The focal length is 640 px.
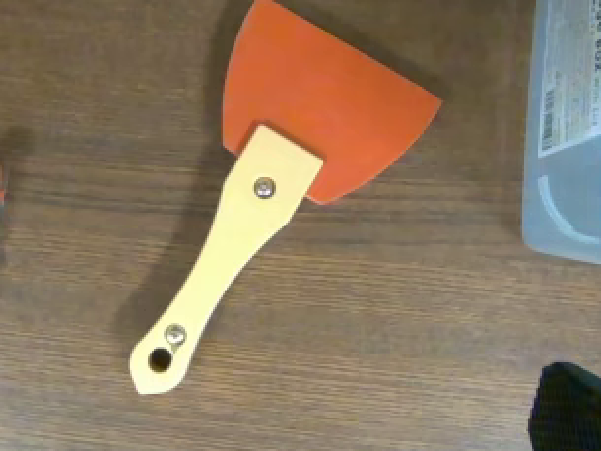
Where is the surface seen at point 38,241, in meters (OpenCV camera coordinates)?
(-0.123, 0.008, 0.290)

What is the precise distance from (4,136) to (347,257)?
17.2 centimetres

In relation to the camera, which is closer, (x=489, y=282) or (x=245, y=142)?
(x=245, y=142)

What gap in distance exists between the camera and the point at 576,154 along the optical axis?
0.805ft

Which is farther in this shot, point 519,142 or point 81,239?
point 519,142

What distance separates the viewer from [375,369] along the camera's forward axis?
0.989ft

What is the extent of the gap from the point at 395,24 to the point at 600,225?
13.9 centimetres

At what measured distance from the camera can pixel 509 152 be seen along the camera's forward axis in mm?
311

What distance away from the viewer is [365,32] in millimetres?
308

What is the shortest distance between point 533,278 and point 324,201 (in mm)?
104

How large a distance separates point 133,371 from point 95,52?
0.493 ft

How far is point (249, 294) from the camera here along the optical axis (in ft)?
0.977

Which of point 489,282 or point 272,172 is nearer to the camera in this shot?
point 272,172

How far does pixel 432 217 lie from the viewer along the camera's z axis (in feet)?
1.006

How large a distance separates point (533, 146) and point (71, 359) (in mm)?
232

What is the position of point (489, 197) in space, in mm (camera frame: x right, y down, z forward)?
(87, -13, 309)

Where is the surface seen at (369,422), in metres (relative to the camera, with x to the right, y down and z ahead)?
(0.030, 0.088, 0.300)

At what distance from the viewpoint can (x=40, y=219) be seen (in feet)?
0.953

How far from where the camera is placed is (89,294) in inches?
11.47

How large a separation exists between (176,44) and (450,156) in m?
0.141

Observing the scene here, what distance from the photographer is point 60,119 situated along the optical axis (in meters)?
0.293
